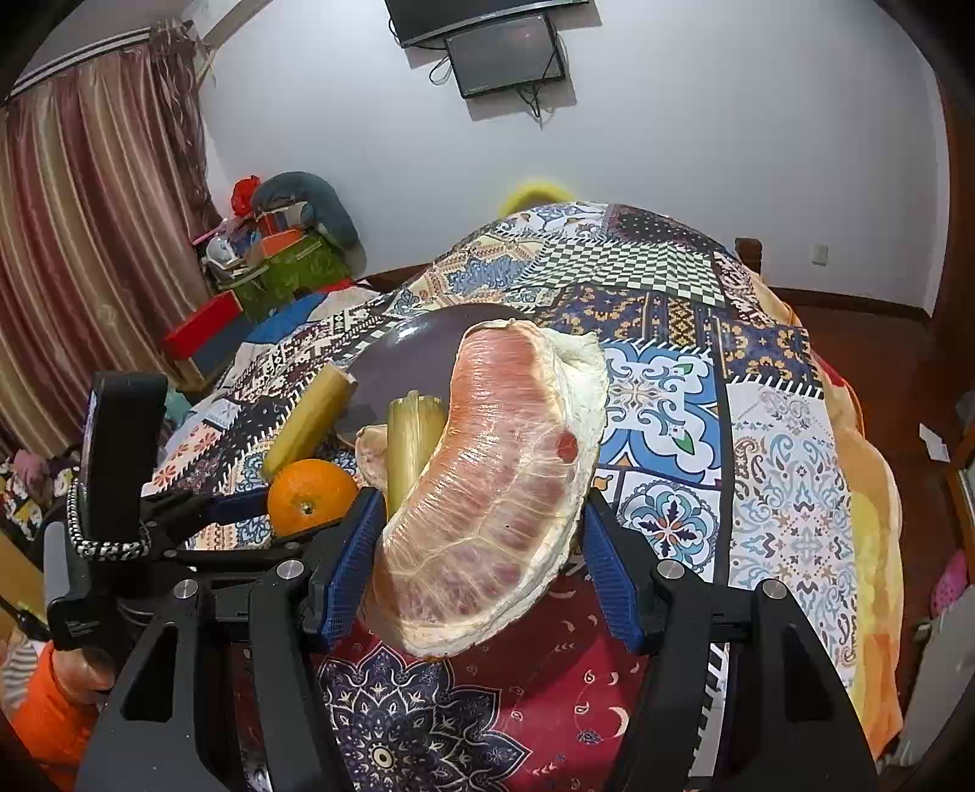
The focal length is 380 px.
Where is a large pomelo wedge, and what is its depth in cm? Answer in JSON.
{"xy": [493, 487], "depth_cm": 10.2}
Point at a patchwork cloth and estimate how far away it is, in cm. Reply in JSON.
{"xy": [780, 463], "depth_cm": 17.9}
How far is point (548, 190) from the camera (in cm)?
127.4
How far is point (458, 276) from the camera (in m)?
0.545
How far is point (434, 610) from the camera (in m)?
0.091
